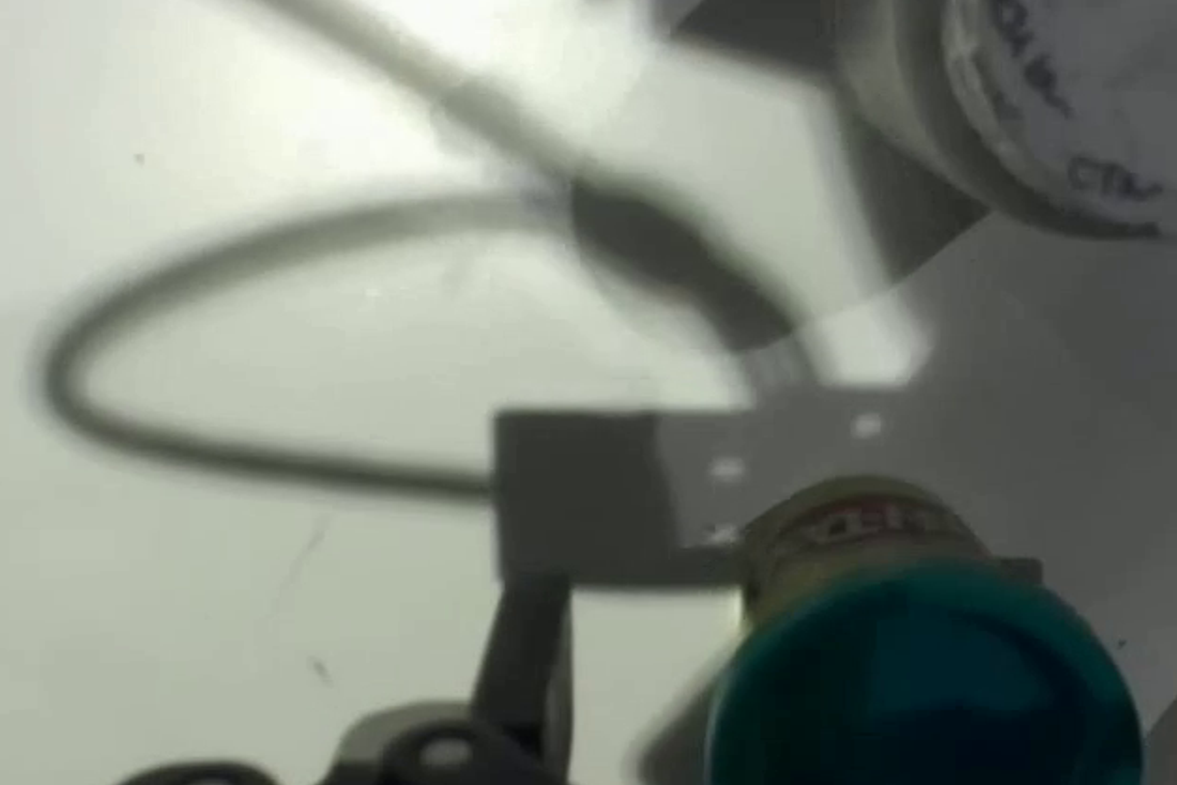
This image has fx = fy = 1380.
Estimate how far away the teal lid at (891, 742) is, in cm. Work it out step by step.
Physical size ≈ 5.0 cm
Endpoints: (709, 748), (1140, 734)
Size in the image = √((1140 − 709)² + (748 − 734)²) = 431 px
Distance from the camera = focal length × physical size ÷ size in the image = 1380 × 5.0 ÷ 431 = 16.0 cm
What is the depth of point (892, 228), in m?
0.20
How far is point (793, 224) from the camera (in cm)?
19.9
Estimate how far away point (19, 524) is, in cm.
21.3
